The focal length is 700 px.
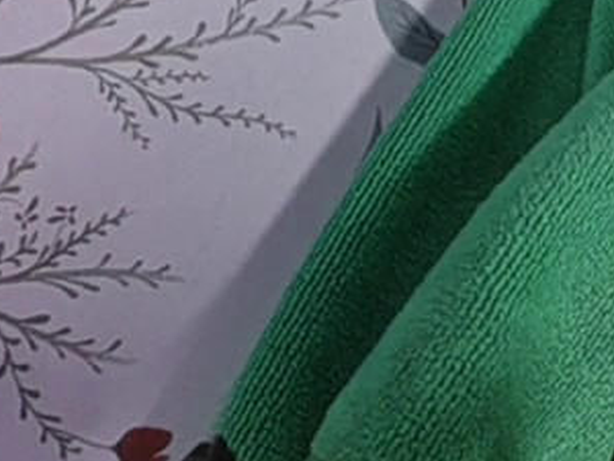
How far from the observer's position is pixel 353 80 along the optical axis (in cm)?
14.7

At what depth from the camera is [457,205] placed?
137 mm

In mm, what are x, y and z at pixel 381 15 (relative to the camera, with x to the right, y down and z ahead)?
(16, -48, 149)

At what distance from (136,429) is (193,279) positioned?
0.109ft

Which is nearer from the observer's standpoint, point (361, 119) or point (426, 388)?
point (426, 388)

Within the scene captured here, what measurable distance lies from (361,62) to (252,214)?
40 millimetres

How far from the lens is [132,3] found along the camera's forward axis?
14.6 cm

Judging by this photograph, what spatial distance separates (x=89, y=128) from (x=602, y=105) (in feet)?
0.338

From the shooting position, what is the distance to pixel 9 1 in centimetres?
14.4

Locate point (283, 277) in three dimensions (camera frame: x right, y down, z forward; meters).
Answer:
(-0.005, 0.010, 0.142)

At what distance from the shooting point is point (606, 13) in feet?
0.430

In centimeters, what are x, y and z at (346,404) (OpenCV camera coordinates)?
(0.6, 2.8, 11.1)

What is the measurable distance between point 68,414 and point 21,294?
0.086ft

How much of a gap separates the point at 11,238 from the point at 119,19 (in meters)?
0.052

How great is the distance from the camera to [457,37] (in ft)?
0.453

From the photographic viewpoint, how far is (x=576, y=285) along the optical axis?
113 mm

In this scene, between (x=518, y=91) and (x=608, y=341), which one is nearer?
(x=608, y=341)

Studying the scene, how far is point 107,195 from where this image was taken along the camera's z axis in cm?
14.2

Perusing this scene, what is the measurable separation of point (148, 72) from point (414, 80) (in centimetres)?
5.8

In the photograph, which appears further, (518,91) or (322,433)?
(518,91)

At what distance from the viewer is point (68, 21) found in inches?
5.70
